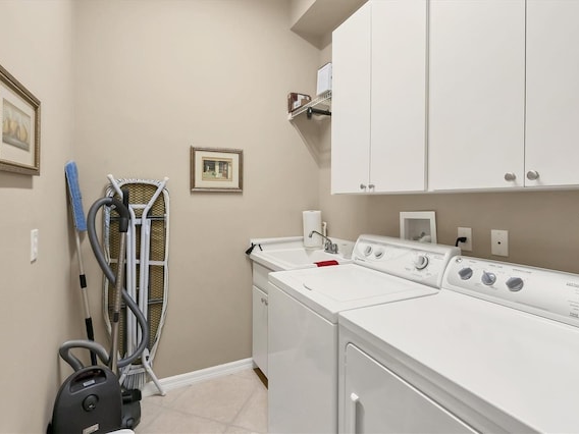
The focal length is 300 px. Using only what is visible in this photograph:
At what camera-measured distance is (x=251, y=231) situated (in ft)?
7.96

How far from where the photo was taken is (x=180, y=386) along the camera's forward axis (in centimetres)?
219

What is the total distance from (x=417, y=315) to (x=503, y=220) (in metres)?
0.70

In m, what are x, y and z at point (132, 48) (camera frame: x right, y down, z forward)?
(-1.06, -1.13, 2.02)

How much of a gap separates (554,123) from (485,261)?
57cm

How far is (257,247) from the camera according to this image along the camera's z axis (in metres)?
2.41

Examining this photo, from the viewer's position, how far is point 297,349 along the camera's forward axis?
1.29 m

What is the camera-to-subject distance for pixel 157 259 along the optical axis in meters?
2.11

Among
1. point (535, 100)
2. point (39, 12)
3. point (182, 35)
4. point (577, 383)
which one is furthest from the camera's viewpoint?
point (182, 35)

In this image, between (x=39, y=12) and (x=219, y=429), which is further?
(x=219, y=429)

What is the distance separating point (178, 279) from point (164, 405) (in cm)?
82

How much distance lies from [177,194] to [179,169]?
178mm

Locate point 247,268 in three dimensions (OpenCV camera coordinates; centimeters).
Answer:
(-34, 41, 240)

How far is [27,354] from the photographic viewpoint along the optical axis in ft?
3.69

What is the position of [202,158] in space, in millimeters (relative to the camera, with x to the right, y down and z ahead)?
(-647, -435, 2235)

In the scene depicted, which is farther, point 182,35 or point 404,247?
point 182,35

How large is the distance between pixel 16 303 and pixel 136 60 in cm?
168

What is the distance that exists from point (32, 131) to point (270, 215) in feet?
5.23

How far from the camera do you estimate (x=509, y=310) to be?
1.06 meters

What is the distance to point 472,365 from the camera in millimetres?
718

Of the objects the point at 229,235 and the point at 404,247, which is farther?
the point at 229,235

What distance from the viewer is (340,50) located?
6.15 feet

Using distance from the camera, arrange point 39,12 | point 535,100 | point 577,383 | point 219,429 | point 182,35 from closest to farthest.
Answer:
point 577,383 → point 535,100 → point 39,12 → point 219,429 → point 182,35
